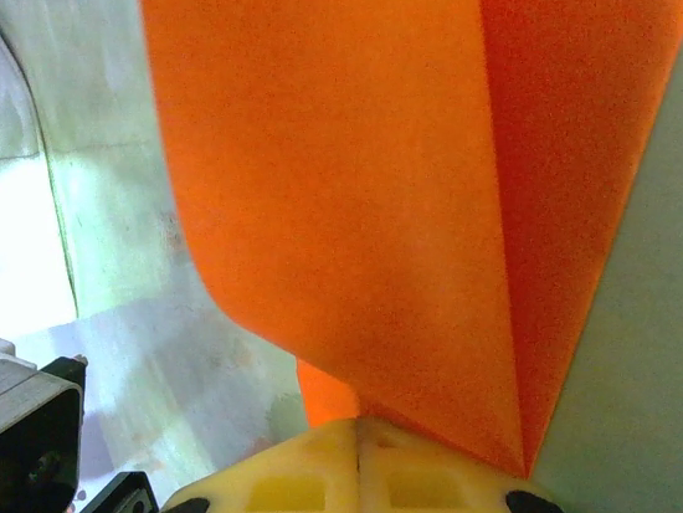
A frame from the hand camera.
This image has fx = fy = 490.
Please report how much more distance separates the camera from the spot at pixel (405, 421) than from the spot at pixel (438, 77). Answer in centimeters. Number only. 2.6
Which is the more faraway one, the spot at pixel (492, 178) or the spot at pixel (312, 227)? spot at pixel (312, 227)
Verify: the spot at pixel (86, 334) has smaller depth from the camera than the paper at (358, 178). nope
